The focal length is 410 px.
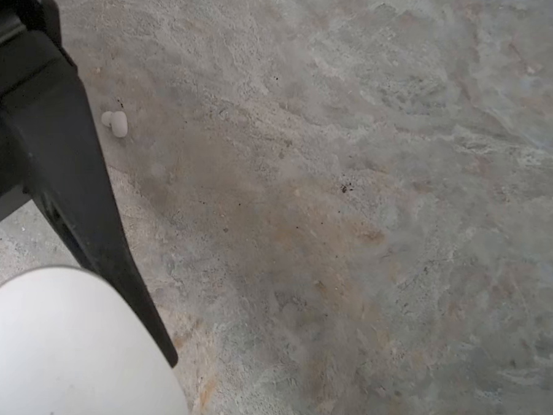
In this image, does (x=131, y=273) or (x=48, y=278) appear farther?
(x=131, y=273)

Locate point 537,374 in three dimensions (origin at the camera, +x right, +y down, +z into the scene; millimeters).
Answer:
(193, 123, 382)

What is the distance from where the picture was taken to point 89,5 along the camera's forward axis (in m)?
0.389

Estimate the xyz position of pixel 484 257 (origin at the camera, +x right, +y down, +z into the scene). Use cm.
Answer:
(16.3, 4.1, 40.3)

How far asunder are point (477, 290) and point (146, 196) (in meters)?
0.283

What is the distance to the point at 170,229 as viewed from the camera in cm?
34.2

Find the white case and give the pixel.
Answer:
[71,401]

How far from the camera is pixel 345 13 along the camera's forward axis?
0.449 m

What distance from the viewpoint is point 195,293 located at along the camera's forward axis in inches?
13.08

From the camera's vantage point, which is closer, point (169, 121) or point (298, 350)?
point (298, 350)

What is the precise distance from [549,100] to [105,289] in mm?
477

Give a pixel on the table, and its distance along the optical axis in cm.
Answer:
(423, 127), 42.8 cm

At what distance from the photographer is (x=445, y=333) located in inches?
14.73

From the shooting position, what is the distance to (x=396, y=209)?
0.397m

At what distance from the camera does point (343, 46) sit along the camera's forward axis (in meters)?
0.436

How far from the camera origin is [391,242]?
1.269 feet

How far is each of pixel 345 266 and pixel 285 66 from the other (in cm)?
18.3

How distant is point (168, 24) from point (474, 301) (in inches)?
13.97

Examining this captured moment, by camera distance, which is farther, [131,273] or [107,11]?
[107,11]
